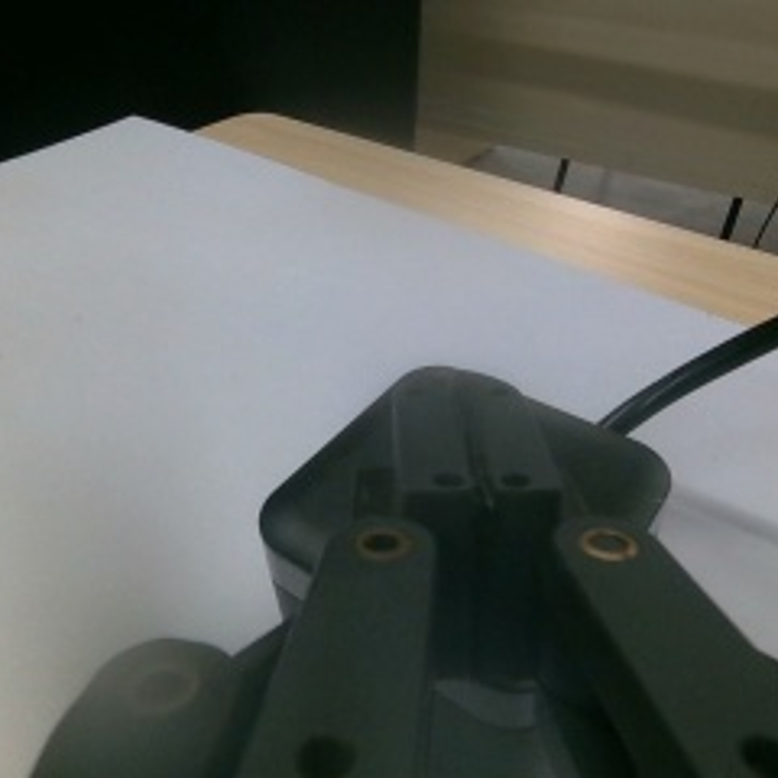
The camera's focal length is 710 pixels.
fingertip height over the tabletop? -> The fingertips are 7.6 centimeters off the tabletop.
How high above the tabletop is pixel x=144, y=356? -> Measured up from the tabletop, pixel x=144, y=356 is at 0.0 centimeters.
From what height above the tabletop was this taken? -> The camera is 15.3 centimeters above the tabletop.
